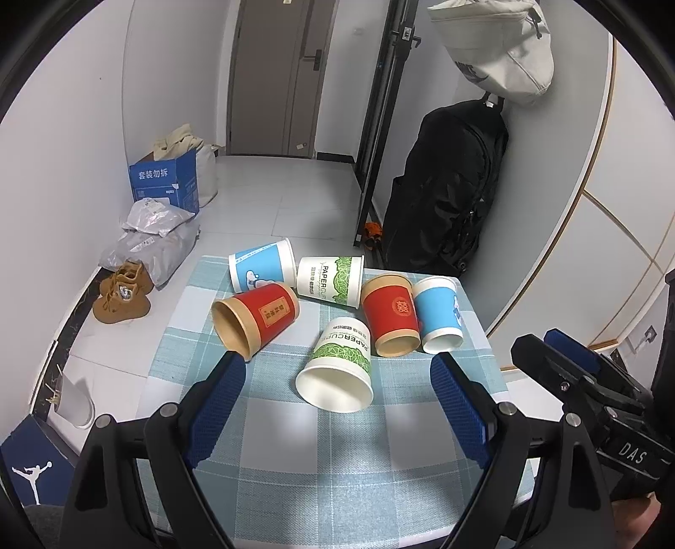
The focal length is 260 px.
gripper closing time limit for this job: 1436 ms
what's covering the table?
it's covered with a blue and white checked cloth.
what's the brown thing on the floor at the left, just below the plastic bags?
a pair of fuzzy brown shoes or slippers
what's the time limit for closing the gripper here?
the gripper closing time limit is 1436 ms.
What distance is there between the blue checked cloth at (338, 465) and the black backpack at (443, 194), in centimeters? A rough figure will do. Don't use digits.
forty-six centimetres
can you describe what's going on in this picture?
a gripper with two dark jaws is reaching over a small table where six paper cups are lying around in pairs of matching designs. behind it there's a narrow tiled hallway leading to a closed door, with bags and a box along the left wall and a backpack hanging on the right.
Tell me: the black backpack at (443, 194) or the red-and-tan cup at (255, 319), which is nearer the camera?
the red-and-tan cup
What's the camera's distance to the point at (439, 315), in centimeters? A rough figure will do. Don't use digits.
twenty-nine centimetres
